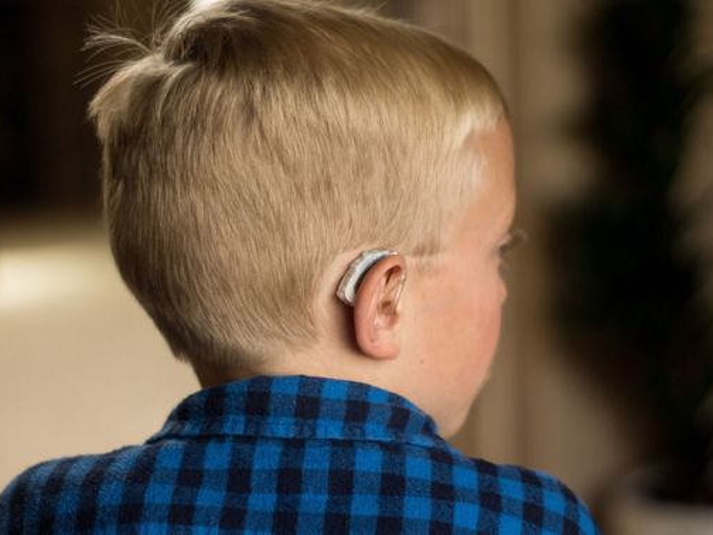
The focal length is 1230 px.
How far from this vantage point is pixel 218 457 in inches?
32.2

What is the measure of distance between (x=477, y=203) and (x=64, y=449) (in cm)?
272

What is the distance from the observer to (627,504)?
96.9 inches

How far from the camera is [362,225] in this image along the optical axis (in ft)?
2.80

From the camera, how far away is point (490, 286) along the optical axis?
3.06 feet

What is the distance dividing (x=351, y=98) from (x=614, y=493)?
6.34 ft

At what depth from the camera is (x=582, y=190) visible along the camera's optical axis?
246 centimetres

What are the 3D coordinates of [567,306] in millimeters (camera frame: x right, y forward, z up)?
(422, 2440, -78)

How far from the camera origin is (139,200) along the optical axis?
90 cm

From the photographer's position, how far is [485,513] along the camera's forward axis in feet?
2.60

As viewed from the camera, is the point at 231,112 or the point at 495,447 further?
the point at 495,447

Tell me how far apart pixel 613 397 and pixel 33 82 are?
5.45 m

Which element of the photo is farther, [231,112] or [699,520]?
[699,520]

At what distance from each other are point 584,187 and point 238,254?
1695mm

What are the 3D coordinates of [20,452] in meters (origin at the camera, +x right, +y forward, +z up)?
(-0.93, 3.42, -0.51)

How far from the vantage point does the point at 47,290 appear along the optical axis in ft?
17.9

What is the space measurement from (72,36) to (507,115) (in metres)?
6.74

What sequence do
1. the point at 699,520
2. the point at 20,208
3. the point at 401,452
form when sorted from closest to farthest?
the point at 401,452
the point at 699,520
the point at 20,208

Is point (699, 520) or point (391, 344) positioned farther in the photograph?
point (699, 520)

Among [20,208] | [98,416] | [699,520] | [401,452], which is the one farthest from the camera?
[20,208]

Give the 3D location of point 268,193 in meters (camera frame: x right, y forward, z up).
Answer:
(-0.06, 0.85, 0.05)

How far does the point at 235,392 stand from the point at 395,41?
10.7 inches

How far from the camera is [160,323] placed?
0.94 meters
